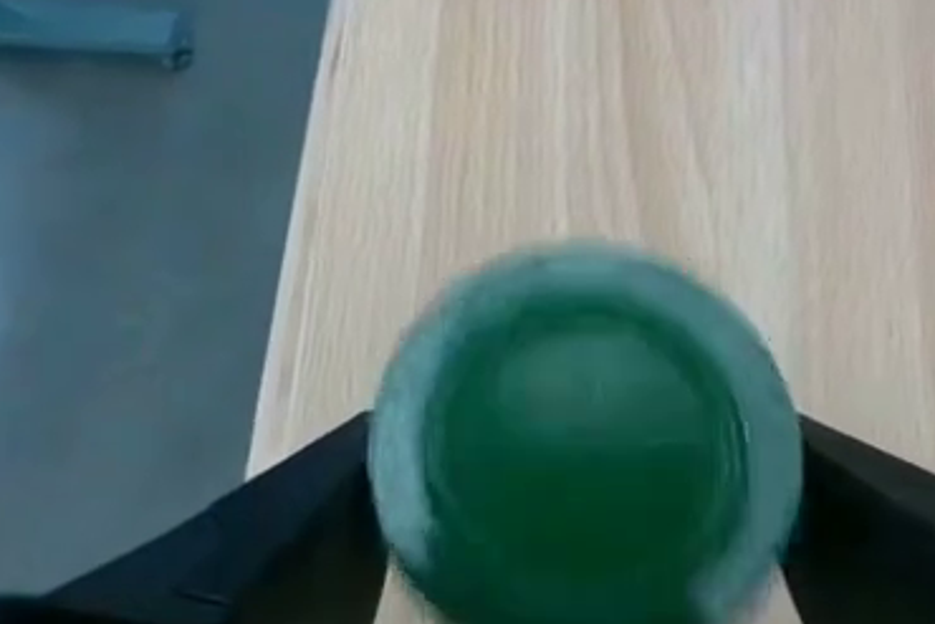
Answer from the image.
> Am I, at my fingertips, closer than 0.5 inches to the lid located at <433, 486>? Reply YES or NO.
NO
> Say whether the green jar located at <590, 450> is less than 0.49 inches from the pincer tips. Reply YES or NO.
NO
